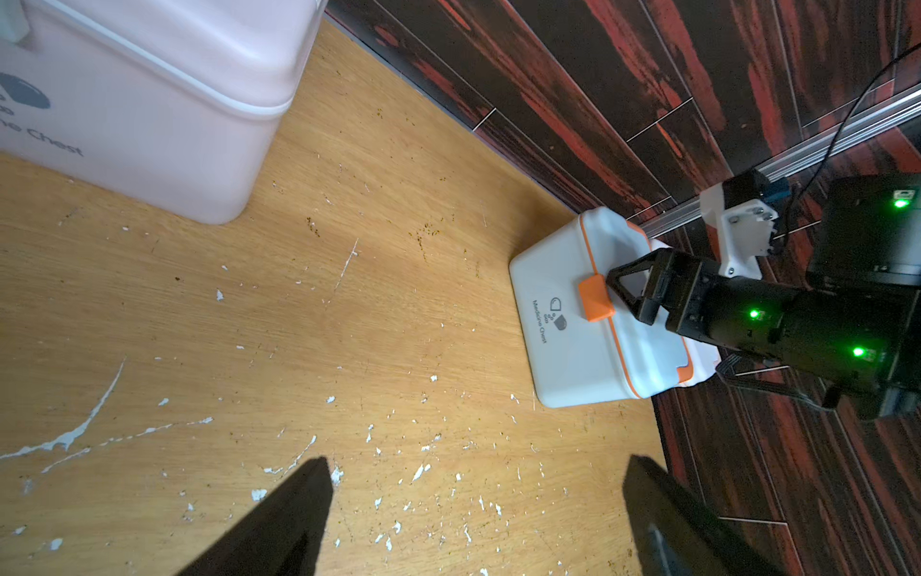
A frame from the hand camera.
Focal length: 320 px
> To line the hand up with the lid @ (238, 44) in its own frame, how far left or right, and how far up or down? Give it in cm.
It's 10.0 cm left and 11.4 cm up in the gripper's frame.
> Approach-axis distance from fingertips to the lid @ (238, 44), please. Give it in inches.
Looks like 4.1 in.
